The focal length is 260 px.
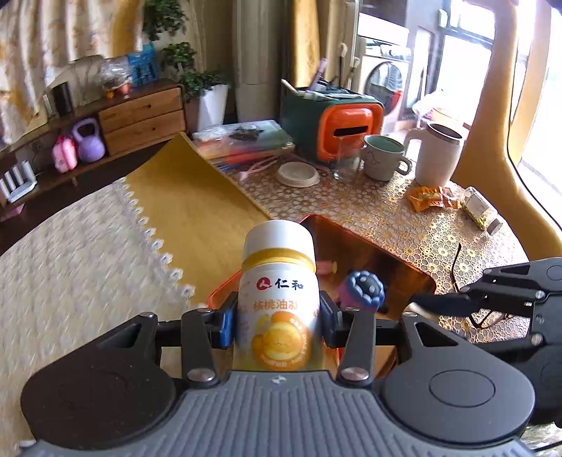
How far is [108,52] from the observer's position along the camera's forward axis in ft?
3.37

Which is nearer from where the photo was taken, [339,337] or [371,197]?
[339,337]

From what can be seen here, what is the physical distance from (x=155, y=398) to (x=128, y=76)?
1729 mm

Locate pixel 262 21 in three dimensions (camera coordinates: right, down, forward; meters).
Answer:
(-0.092, -1.258, 1.186)

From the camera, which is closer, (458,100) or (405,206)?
(405,206)

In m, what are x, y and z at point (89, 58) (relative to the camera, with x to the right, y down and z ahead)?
(-1.201, -1.112, 1.050)

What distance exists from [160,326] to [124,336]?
0.01 m

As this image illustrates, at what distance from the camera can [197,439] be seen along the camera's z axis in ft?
0.12

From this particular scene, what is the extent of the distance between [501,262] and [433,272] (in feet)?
0.59

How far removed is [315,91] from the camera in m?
0.49

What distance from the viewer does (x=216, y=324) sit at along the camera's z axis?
10.3 centimetres

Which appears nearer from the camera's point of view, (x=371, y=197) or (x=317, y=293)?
(x=317, y=293)

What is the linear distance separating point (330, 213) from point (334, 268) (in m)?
0.14

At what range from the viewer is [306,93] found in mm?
461

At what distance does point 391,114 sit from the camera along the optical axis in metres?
1.95

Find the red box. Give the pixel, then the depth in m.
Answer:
(393, 260), 0.286 m

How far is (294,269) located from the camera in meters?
0.13

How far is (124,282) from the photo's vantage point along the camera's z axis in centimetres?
31.4
